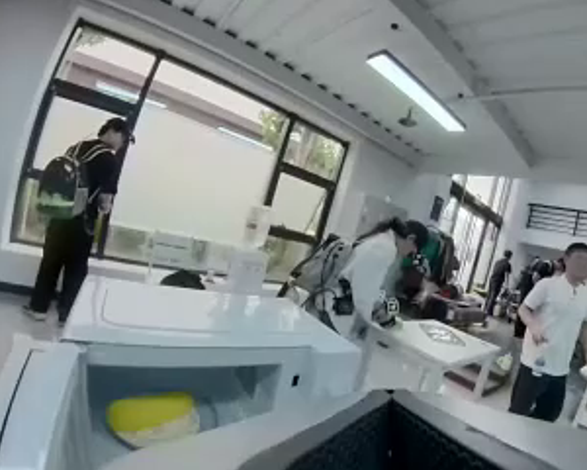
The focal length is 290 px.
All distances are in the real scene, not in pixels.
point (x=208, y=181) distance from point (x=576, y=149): 4.20 m
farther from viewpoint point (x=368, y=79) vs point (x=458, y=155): point (x=458, y=155)
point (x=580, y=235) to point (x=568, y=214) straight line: 0.53 m
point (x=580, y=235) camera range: 4.11 m
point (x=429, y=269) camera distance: 4.39 m
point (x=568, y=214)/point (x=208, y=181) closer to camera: point (x=208, y=181)
